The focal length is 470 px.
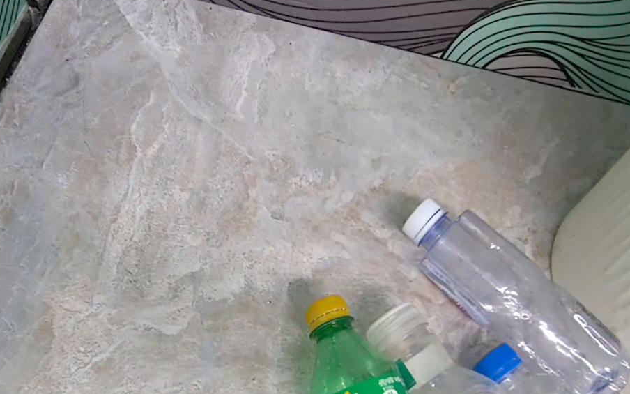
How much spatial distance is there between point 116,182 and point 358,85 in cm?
25.4

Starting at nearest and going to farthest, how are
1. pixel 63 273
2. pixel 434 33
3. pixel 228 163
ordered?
1. pixel 63 273
2. pixel 228 163
3. pixel 434 33

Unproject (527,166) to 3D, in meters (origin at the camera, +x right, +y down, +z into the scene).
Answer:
(0.206, -0.023, 0.491)

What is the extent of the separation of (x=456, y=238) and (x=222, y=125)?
0.223 m

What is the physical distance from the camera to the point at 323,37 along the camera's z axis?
53.6 cm

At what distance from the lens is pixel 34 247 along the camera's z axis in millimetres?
334

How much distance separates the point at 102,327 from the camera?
0.311m

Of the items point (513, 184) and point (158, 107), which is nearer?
point (158, 107)

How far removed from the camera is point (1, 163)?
0.370 m

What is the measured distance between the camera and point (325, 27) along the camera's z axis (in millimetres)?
567

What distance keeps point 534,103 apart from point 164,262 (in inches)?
16.52

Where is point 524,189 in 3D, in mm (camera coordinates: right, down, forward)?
(197, -2, 473)

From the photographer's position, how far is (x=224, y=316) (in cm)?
33.5

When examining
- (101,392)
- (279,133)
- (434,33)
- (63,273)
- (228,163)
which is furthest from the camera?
(434,33)

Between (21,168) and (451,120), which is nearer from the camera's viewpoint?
(21,168)

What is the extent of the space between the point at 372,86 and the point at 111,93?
0.251m

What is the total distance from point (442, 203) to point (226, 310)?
0.719 ft

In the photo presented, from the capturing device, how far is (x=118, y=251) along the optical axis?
34.8 cm

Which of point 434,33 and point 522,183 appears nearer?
point 522,183

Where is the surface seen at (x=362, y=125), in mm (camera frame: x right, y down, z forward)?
(43, -58, 475)

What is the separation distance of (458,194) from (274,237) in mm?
179

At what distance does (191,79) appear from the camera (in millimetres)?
464

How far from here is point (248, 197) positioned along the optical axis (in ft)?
1.317
